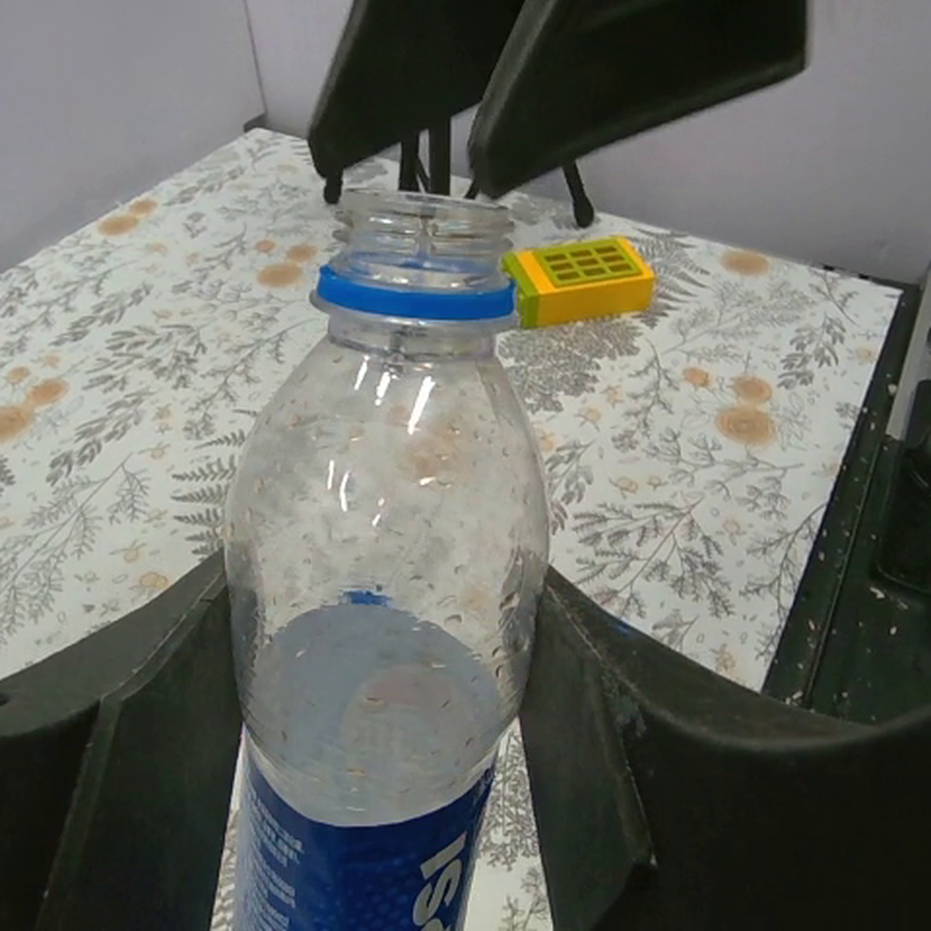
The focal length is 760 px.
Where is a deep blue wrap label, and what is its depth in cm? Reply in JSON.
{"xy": [309, 873], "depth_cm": 12.8}
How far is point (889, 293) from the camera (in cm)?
62.5
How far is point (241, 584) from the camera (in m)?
0.121
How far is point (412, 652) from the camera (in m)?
0.113
